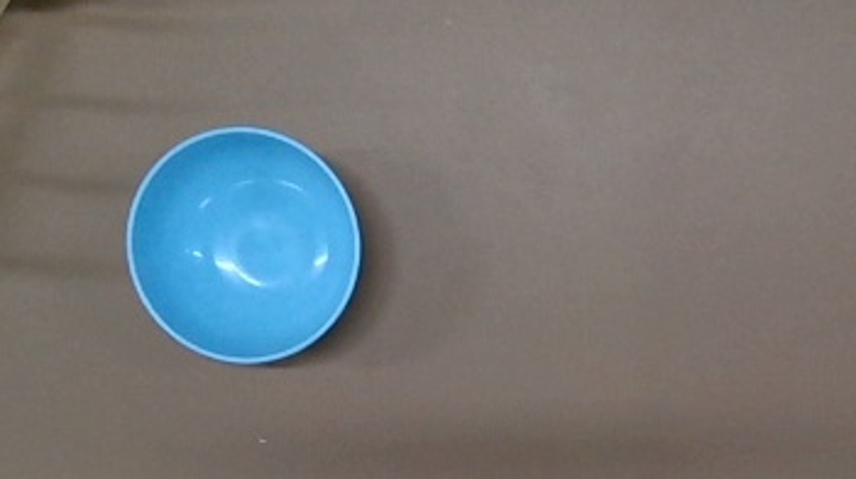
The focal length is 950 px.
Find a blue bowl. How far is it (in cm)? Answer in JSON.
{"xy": [243, 245], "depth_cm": 58.1}
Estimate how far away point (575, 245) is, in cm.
59.1
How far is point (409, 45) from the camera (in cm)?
58.1
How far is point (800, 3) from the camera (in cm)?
57.5
